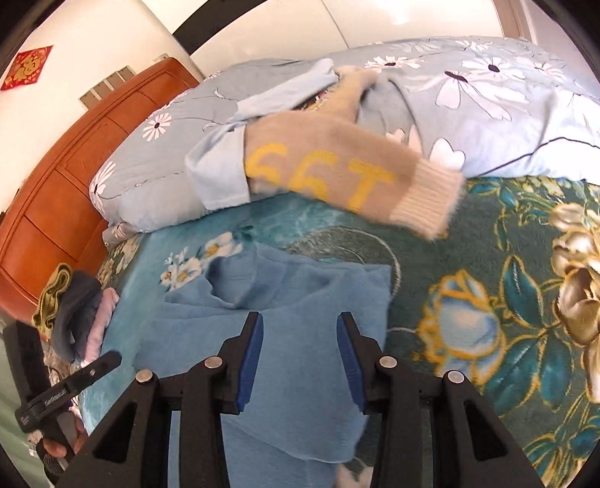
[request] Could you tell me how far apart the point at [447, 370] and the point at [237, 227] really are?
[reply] About 12.8 inches
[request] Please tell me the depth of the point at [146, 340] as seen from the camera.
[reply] About 10.8 inches
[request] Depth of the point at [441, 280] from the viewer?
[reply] About 6.3 inches
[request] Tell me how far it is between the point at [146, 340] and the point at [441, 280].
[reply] About 15.0 inches
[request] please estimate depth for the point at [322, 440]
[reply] About 4.6 inches
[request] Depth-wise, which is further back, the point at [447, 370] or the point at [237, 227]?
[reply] The point at [237, 227]
